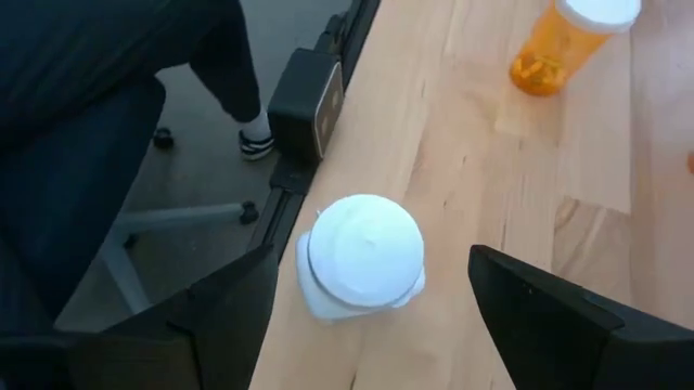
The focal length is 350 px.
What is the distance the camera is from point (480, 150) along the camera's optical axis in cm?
22.8

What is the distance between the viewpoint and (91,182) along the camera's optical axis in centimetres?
49.4

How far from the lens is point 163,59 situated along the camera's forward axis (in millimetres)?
581

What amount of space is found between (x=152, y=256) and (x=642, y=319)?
1091 millimetres

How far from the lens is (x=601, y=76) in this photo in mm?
256

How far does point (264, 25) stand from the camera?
1260mm

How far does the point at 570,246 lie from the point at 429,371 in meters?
0.112

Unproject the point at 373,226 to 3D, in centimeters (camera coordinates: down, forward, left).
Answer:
(1.0, 11.3, -1.0)

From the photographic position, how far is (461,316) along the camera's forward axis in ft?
0.619

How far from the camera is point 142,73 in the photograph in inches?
22.34

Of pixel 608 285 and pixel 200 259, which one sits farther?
pixel 200 259

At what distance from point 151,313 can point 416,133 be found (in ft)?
0.644

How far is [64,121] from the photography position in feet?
1.585

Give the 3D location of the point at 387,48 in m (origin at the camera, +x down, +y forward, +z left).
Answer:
(-0.109, 0.256, -0.032)

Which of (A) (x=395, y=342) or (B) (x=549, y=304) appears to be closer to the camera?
(B) (x=549, y=304)

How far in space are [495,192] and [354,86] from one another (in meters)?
0.116

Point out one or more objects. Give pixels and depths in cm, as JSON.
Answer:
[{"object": "white-capped pale bottle", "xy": [363, 255], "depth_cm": 10.9}, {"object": "shoe", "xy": [255, 138], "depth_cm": 99.3}]

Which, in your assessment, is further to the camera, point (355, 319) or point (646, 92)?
point (646, 92)
